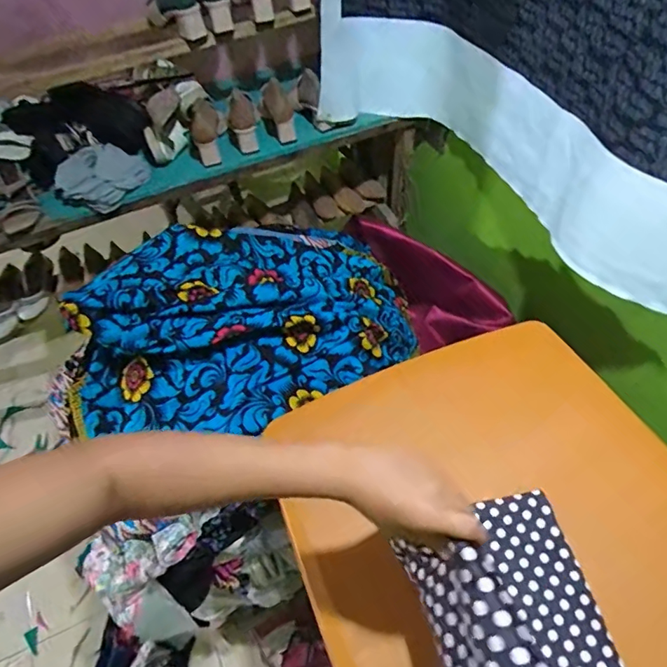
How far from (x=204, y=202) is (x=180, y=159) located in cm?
93.3

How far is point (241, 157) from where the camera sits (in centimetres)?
131.2

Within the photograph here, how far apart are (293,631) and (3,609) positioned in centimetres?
69.5

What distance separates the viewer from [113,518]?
0.363 meters

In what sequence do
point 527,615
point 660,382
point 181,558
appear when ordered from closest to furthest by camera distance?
point 527,615
point 181,558
point 660,382

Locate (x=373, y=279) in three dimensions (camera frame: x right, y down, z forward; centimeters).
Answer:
(8.5, -11.4, 106.5)

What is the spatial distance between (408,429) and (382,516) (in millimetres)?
335

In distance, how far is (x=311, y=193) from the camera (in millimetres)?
1776

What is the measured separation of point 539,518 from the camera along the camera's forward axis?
0.598m

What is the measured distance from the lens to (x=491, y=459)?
2.438 feet

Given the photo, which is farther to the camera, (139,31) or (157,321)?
(139,31)

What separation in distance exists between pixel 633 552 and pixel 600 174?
62.4cm

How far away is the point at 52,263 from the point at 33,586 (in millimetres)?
955

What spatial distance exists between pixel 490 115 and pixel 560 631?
3.461 ft

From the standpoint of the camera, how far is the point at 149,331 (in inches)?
32.28

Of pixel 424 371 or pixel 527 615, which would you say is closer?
pixel 527 615

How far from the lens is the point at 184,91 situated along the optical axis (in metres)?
1.283

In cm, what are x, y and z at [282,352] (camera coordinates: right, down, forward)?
(-8.8, 3.3, 86.1)

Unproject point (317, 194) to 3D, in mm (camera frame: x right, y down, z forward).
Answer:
(-58, -491, 1786)

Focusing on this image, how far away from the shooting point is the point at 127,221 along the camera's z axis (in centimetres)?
168.2

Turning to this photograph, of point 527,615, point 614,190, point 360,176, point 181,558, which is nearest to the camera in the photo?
point 527,615

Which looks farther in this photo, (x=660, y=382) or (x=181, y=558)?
(x=660, y=382)

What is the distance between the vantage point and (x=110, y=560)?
807 millimetres
